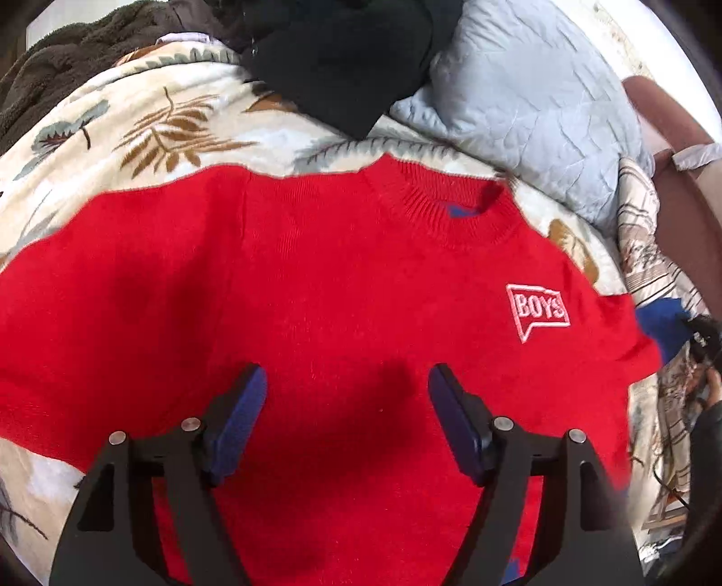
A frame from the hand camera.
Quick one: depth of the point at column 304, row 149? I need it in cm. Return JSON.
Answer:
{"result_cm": 21.4}
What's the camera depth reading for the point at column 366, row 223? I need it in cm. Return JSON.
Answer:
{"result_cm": 17.0}
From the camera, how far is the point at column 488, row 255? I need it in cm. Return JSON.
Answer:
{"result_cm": 19.7}
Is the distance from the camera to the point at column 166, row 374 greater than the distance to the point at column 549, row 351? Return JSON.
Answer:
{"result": false}
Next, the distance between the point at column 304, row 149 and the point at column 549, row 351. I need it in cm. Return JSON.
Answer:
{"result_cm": 26.3}
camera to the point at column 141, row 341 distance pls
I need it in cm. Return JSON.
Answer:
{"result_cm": 9.8}
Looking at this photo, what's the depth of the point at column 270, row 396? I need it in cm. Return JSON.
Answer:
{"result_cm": 10.9}
